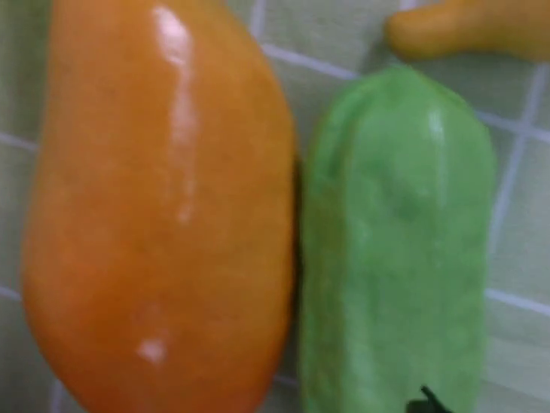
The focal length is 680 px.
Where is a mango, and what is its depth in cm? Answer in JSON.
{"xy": [160, 227], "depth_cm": 16.0}
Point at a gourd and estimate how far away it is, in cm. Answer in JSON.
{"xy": [394, 249], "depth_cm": 16.5}
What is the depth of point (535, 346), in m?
0.210
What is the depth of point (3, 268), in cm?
22.6
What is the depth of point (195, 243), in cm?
16.3
